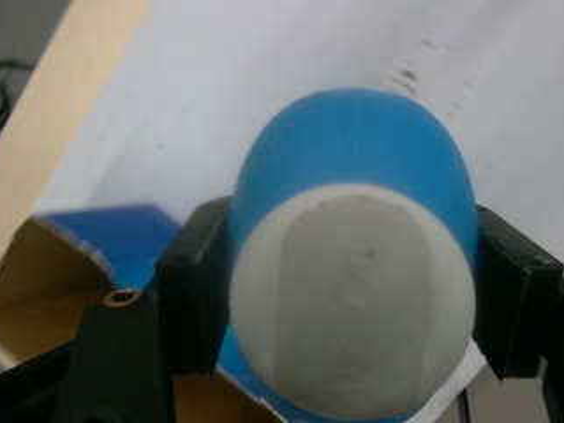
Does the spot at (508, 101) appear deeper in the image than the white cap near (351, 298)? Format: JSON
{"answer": true}
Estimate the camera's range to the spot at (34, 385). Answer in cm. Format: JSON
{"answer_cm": 7}
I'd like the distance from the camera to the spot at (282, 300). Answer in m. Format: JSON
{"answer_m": 0.07}
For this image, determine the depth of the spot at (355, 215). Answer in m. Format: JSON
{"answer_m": 0.06}
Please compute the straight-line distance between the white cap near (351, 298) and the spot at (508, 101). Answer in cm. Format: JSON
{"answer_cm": 37}
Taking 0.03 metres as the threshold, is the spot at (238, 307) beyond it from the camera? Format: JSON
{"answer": true}
